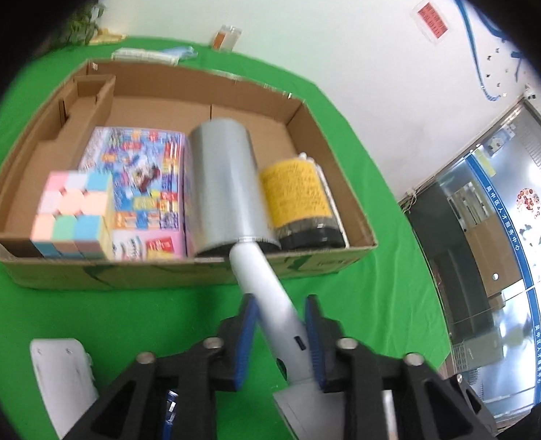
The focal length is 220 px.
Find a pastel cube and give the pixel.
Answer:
[73, 210]

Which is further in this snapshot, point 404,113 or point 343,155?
point 404,113

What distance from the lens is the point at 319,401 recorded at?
0.211ft

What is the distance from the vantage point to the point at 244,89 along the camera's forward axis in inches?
14.49

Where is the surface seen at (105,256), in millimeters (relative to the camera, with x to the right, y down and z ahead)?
(-113, 22, 121)

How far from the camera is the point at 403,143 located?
4.502 feet

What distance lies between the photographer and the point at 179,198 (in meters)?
0.21

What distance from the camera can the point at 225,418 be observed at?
147mm

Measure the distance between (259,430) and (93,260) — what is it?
21.8cm

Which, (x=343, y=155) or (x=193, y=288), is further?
(x=343, y=155)

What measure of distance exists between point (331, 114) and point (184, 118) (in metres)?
0.58

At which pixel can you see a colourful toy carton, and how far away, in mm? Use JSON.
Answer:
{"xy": [147, 194], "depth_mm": 197}

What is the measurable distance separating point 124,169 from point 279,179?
0.558 feet

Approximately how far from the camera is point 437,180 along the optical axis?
5.881 feet

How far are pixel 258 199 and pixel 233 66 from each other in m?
0.63

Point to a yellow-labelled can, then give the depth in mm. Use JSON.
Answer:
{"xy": [296, 201], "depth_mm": 225}

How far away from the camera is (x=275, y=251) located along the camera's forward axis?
0.19 metres

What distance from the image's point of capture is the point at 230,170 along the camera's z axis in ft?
0.65

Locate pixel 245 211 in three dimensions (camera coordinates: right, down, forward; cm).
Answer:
(-2.0, -0.7, 17.8)

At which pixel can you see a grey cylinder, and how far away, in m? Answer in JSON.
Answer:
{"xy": [223, 186], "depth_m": 0.188}

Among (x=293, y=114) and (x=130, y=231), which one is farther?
(x=293, y=114)

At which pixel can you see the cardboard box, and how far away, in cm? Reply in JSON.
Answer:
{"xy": [205, 274], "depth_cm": 18.2}
